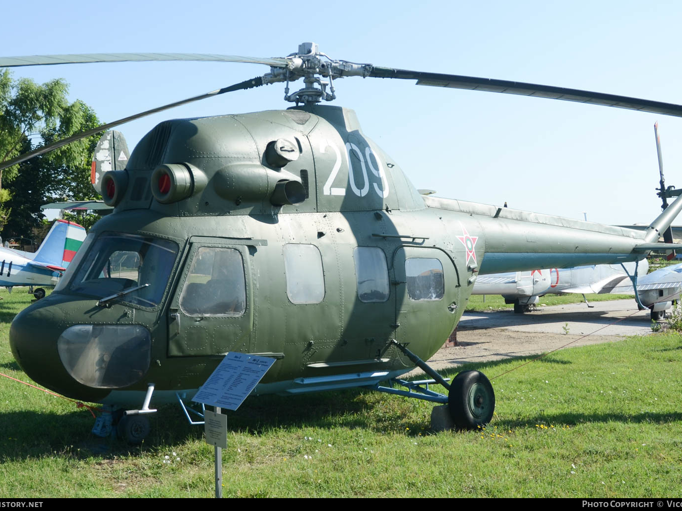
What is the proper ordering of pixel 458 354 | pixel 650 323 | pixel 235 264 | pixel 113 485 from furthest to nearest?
pixel 650 323
pixel 458 354
pixel 235 264
pixel 113 485

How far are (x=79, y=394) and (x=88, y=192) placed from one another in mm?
46131

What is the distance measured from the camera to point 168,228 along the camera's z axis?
257 inches

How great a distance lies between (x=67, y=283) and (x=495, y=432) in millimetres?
5088

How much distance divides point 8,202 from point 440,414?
56854 millimetres

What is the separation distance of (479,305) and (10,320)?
16.8 m

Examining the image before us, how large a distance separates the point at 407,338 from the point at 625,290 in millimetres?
15753

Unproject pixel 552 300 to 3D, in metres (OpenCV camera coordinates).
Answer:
(9.30, 1.96, 27.15)

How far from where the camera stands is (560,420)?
774 centimetres

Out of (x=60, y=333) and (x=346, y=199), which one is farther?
(x=346, y=199)

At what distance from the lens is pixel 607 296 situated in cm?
2857

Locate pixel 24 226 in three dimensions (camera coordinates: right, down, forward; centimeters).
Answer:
(-2872, -261, 5681)

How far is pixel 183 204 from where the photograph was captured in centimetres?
668

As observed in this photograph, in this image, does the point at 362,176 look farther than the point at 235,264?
Yes

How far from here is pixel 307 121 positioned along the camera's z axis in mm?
7863

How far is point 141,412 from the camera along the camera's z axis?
20.1 ft

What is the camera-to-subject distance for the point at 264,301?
6788mm

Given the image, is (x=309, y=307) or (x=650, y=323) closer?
(x=309, y=307)

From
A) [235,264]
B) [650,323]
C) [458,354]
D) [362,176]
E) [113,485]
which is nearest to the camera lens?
[113,485]

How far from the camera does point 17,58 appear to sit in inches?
170

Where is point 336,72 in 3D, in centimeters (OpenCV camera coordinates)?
(-6, -229, 774)

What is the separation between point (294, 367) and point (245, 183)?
7.08 feet

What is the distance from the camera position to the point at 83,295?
6289mm
